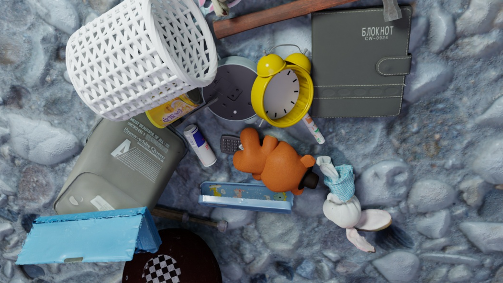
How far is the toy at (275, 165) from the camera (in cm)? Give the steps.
Edge pixels: (240, 139), (318, 178)
Real size: about 17.5 cm
Size in pixels = sqrt((318 - 240)^2 + (178 - 139)^2) = 87 px
Focal length: about 440 px
Distance from the camera = focal length * real size / size in pixels = 440 * 17.5 / 87 = 88.5 cm
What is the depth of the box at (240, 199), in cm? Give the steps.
Edge pixels: (200, 192), (293, 200)
Real size: about 20.9 cm
Size in pixels = sqrt((293 - 200)^2 + (200 - 192)^2) = 93 px
Distance from the camera = focal length * real size / size in pixels = 440 * 20.9 / 93 = 98.9 cm
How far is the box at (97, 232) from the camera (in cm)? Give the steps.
Edge pixels: (18, 254), (161, 240)
Real size: about 25.2 cm
Size in pixels = sqrt((161 - 18)^2 + (254 - 240)^2) = 144 px
Distance from the camera = focal length * real size / size in pixels = 440 * 25.2 / 144 = 77.0 cm
